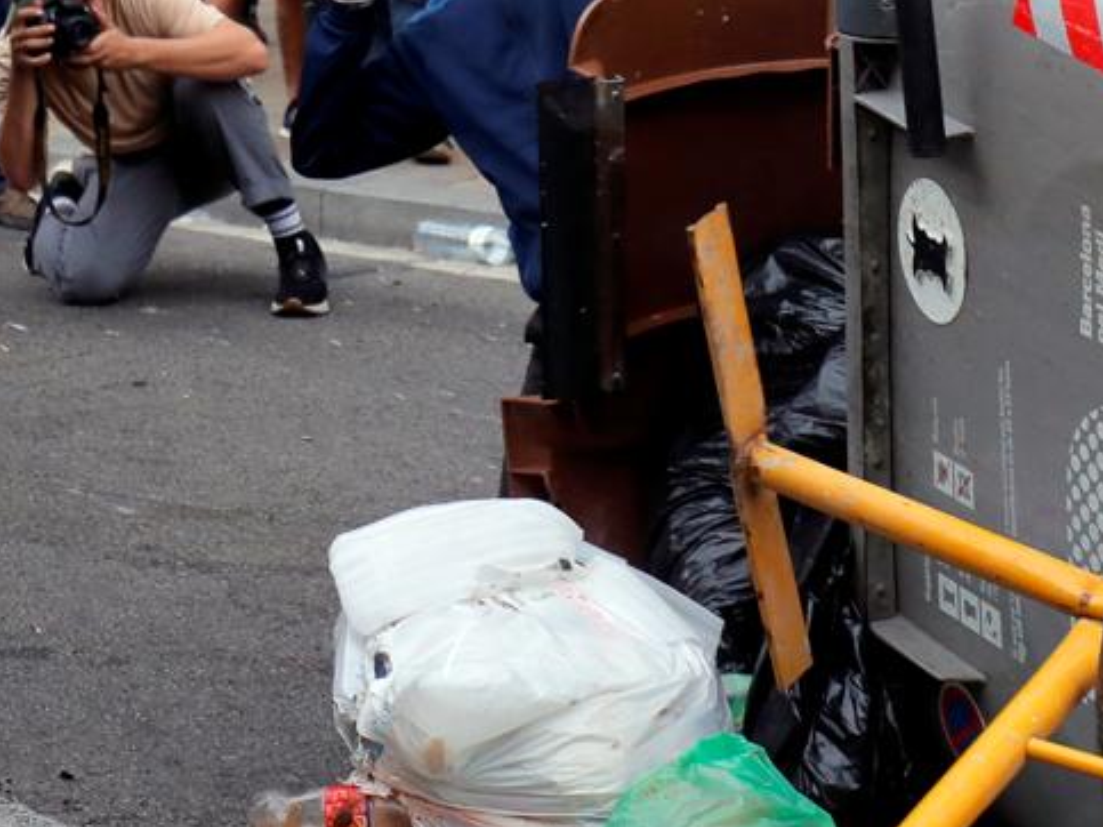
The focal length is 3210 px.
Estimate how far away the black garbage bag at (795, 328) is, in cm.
418.8
